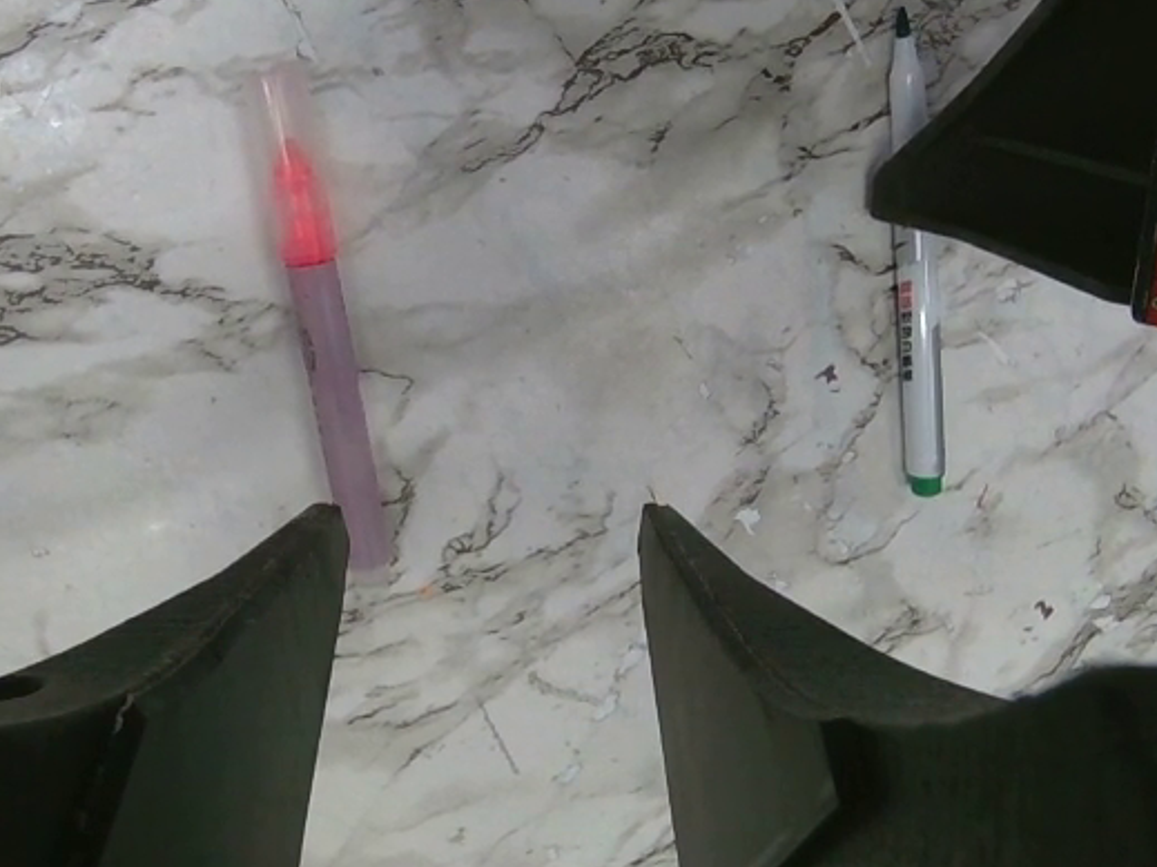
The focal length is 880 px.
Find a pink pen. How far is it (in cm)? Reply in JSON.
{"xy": [299, 201], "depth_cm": 18.6}
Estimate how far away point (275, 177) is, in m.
0.187
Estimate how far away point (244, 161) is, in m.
0.185
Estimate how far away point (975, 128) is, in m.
0.194
